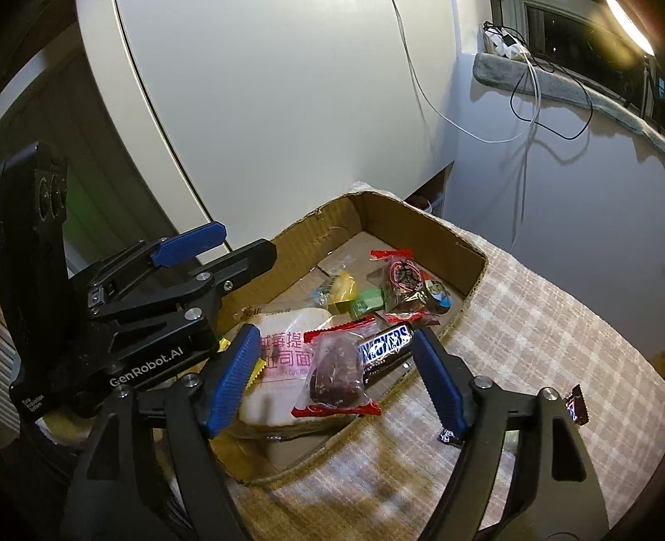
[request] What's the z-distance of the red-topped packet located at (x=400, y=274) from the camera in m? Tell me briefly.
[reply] It's roughly 0.225 m from the lens.
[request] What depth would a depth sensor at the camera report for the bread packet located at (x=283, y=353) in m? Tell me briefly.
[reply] About 0.183 m.
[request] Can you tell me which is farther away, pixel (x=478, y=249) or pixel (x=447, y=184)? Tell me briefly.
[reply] Pixel (x=447, y=184) is the farther one.
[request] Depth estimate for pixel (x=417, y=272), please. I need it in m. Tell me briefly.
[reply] About 0.227 m.
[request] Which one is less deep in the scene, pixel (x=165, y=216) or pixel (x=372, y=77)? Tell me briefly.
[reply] Pretty sure it's pixel (x=165, y=216).
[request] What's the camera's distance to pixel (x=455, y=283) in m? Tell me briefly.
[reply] Estimated at 0.235 m.
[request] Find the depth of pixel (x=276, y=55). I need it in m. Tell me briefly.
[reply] Maybe 0.215 m.
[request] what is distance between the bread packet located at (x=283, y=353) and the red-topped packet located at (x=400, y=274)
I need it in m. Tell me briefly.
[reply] About 0.122 m, straight-line.
